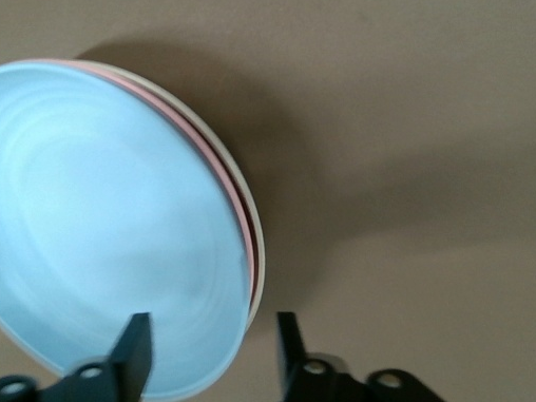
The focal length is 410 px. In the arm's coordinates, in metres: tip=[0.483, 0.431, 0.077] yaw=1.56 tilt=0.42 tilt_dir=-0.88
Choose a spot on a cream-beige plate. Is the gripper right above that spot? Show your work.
Cream-beige plate: at (257, 235)
Spot straight below the gripper: (241, 280)
Error right in the image ≈ 0.003 m
Error up in the image ≈ 0.015 m
Image right, in the arm's axes = (cos(yaw), sin(yaw)) = (cos(1.56), sin(1.56)) = (0.011, 1.000)
Image up, in the arm's axes = (-sin(yaw), cos(yaw)) = (-1.000, 0.011)
Move = error right × image right + error up × image up = 0.003 × (0.011, 1.000) + 0.015 × (-1.000, 0.011) = (-0.015, 0.003) m
Goal = tip + move = (0.483, 0.431) + (-0.015, 0.003) = (0.468, 0.434) m
Distance to move = √((-0.015)² + 0.003²) = 0.015 m
Lined up (within 0.02 m)? 0.015 < 0.02, so yes
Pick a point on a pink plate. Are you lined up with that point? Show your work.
Pink plate: at (207, 156)
Spot straight below the gripper: (241, 280)
Error right in the image ≈ -0.019 m
Error up in the image ≈ 0.058 m
Image right, in the arm's axes = (cos(yaw), sin(yaw)) = (cos(1.56), sin(1.56)) = (0.011, 1.000)
Image up, in the arm's axes = (-sin(yaw), cos(yaw)) = (-1.000, 0.011)
Move = error right × image right + error up × image up = -0.019 × (0.011, 1.000) + 0.058 × (-1.000, 0.011) = (-0.058, -0.018) m
Goal = tip + move = (0.483, 0.431) + (-0.058, -0.018) = (0.425, 0.413) m
Distance to move = √((-0.058)² + (-0.018)²) = 0.061 m
Lined up (within 0.02 m)? 0.061 ≥ 0.02, so no
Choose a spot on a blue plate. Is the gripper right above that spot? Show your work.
Blue plate: at (91, 235)
Spot straight below the gripper: (241, 280)
Error right in the image ≈ -0.104 m
Error up in the image ≈ -0.005 m (measured parallel to the ground, though from here the point appears above the landing spot)
Image right, in the arm's axes = (cos(yaw), sin(yaw)) = (cos(1.56), sin(1.56)) = (0.011, 1.000)
Image up, in the arm's axes = (-sin(yaw), cos(yaw)) = (-1.000, 0.011)
Move = error right × image right + error up × image up = -0.104 × (0.011, 1.000) + (-0.005) × (-1.000, 0.011) = (0.004, -0.104) m
Goal = tip + move = (0.483, 0.431) + (0.004, -0.104) = (0.487, 0.327) m
Distance to move = √(0.004² + (-0.104)²) = 0.104 m
Lined up (within 0.02 m)? 0.104 ≥ 0.02, so no
